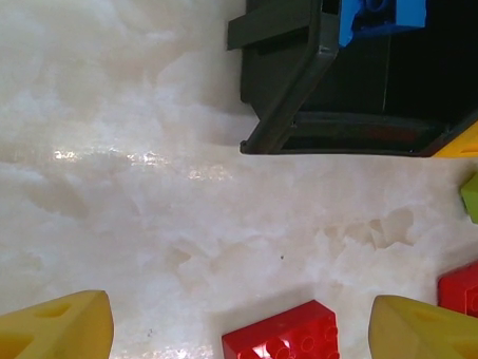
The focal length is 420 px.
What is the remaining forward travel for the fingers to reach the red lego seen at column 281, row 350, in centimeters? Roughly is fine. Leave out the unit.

8

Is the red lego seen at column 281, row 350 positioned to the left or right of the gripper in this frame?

right

